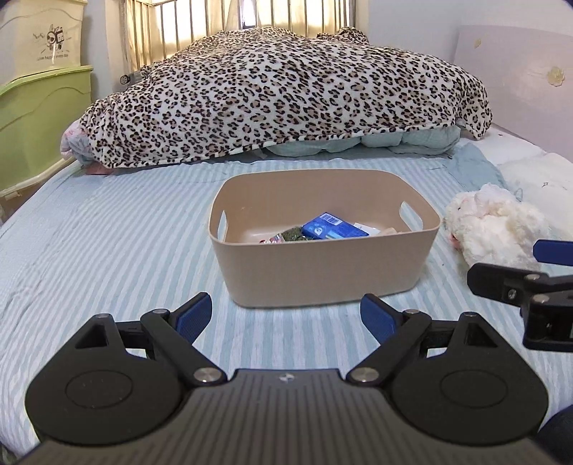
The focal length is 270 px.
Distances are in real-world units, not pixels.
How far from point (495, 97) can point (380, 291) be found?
4.026 ft

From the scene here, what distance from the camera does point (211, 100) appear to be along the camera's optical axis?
67.0 cm

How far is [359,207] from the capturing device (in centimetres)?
47.1

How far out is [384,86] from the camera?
0.649 m

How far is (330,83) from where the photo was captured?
0.647 metres

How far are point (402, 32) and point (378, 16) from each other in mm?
155

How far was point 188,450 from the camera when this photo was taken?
3.5 centimetres

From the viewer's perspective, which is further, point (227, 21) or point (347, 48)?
point (227, 21)

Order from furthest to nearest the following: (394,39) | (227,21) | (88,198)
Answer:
(227,21)
(394,39)
(88,198)

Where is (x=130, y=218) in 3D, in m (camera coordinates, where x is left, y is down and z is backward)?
(0.345, -0.033, -0.520)

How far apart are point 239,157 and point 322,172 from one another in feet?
1.362

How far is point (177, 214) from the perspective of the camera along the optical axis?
53.0cm

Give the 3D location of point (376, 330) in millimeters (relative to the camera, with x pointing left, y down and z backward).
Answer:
(-45, 49, -122)

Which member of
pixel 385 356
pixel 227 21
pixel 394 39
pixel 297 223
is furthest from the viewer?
pixel 227 21

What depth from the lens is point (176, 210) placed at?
1.775 ft

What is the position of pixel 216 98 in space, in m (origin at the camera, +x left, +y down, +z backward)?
(0.200, -0.378, -0.667)

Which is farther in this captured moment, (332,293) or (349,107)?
(349,107)

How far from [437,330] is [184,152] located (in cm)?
79.0

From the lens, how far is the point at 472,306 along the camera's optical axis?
311 millimetres

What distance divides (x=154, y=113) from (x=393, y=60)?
29.22 inches

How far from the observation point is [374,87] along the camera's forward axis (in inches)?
25.63

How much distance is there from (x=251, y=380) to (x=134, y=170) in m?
0.893
